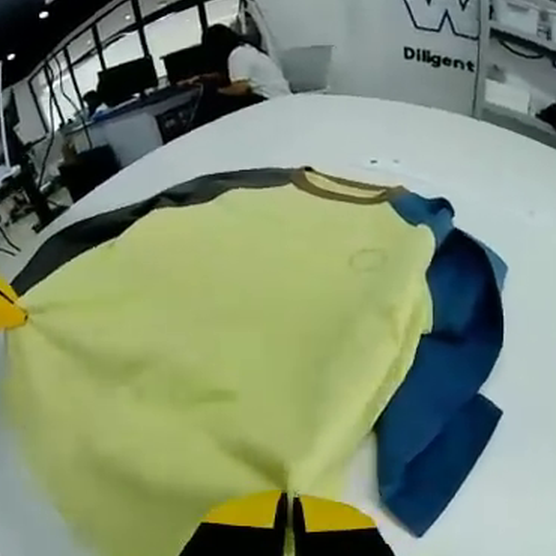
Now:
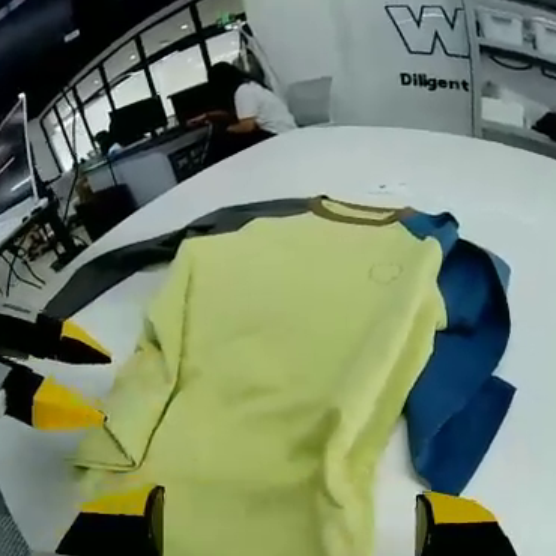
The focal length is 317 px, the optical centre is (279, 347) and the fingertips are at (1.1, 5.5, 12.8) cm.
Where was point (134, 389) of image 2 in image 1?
[86, 376]
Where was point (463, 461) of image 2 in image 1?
[435, 494]
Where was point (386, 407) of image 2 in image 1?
[354, 420]
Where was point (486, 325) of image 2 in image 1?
[475, 332]
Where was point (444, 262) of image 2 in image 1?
[435, 254]
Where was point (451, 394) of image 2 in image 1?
[430, 412]
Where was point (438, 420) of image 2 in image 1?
[412, 441]
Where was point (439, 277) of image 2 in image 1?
[428, 271]
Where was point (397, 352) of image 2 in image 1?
[372, 355]
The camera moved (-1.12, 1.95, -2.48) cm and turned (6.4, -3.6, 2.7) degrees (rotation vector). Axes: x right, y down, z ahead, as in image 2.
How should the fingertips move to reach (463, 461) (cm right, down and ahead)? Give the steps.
Same point in image 1: (435, 494)
Lens distortion: significant, but it mostly cancels in the depth
Corrected for the turn = (435, 494) rotated by (-6.4, 3.6, -2.7) degrees = (480, 537)
Shift in y = 537 - 461 = 76 px
Pixels from centre = 537 - 347 = 190 px
Depth = (focal length * move down - pixels from centre * move ahead) / shift = (317 * 1.95 - 190 * (-2.48)) / 76 = (618.15 - (-471.2)) / 76 = 1089.35 / 76 = 14.3 cm
Right of the camera: about 10.0 cm
Down from the camera: about 6.2 cm
From the fingertips = (right, down, depth) - fingertips = (10.0, 6.2, 14.3) - (1.1, 5.5, 12.8) = (8.9, 0.7, 1.5) cm
Would the fingertips close on that exact spot? no
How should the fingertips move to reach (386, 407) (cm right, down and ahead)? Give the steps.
Same point in image 1: (354, 420)
Lens distortion: small
Corrected for the turn = (354, 420) rotated by (-6.4, 3.6, -2.7) degrees = (383, 456)
Shift in y = 456 - 407 = 49 px
Pixels from centre = 456 - 347 = 109 px
Depth = (focal length * move down - pixels from centre * move ahead) / shift = (317 * 1.95 - 109 * (-2.48)) / 49 = (618.15 - (-270.32)) / 49 = 888.47 / 49 = 18.1 cm
Right of the camera: about 6.5 cm
Down from the camera: about 3.7 cm
From the fingertips = (right, down, depth) - fingertips = (6.5, 3.7, 18.1) - (1.1, 5.5, 12.8) = (5.4, -1.8, 5.3) cm
Would the fingertips close on that exact spot? no
